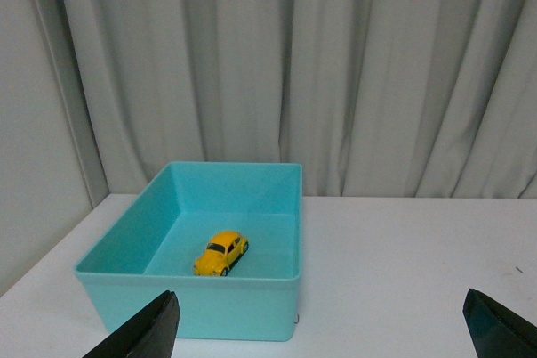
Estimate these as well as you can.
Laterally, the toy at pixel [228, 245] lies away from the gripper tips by 8.5 cm to the left.
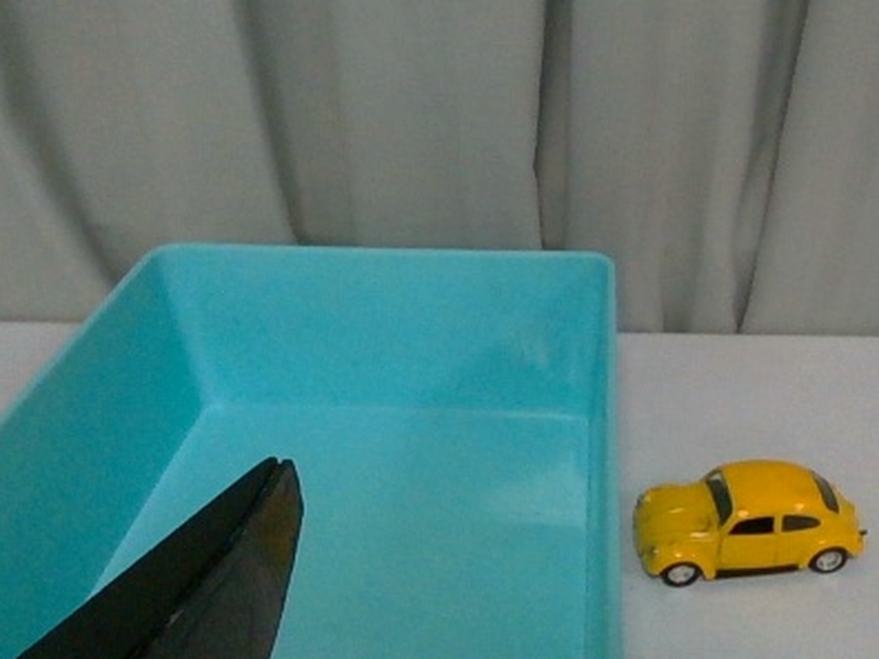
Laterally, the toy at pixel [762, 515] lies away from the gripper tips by 8.0 cm to the right.
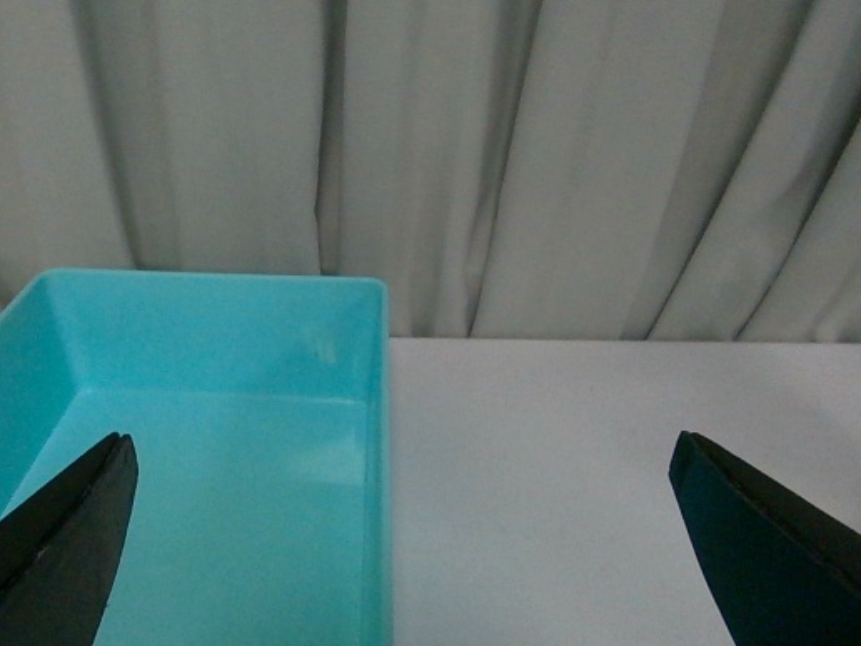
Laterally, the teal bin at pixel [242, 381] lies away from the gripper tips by 7.5 cm to the left.
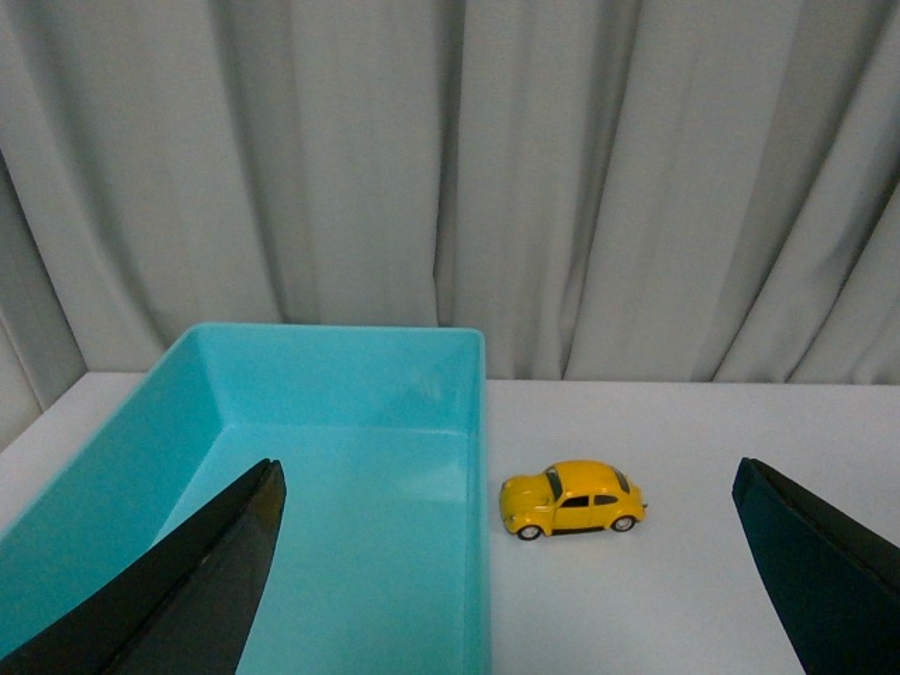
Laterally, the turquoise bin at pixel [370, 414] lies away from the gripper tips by 7.8 cm to the left.
